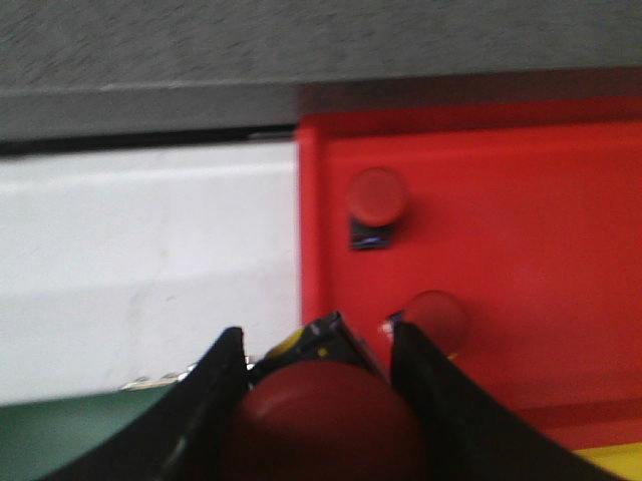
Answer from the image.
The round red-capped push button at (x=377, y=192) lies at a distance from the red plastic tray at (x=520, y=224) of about 137 millimetres.
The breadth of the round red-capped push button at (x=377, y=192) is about 36 millimetres.
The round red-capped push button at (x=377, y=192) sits 300 millimetres from the camera.
